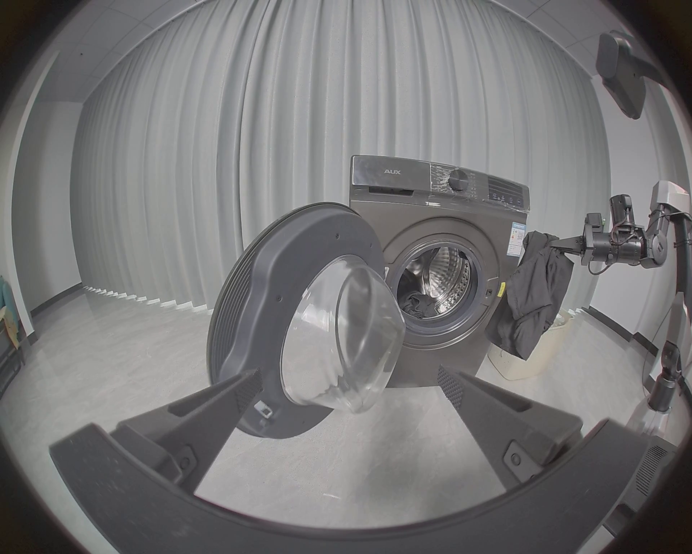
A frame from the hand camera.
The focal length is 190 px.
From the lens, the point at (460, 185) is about 43.6 centimeters away.
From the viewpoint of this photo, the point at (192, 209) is 95.2 centimeters away.
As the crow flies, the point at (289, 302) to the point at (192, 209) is 125.5 centimeters.
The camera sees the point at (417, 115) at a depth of 79.5 centimeters.
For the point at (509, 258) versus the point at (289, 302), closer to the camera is the point at (289, 302).
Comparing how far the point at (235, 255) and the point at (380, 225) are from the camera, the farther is the point at (235, 255).
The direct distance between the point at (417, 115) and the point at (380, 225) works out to 85.0 centimeters.
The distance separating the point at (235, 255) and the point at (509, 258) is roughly 134.3 centimeters.
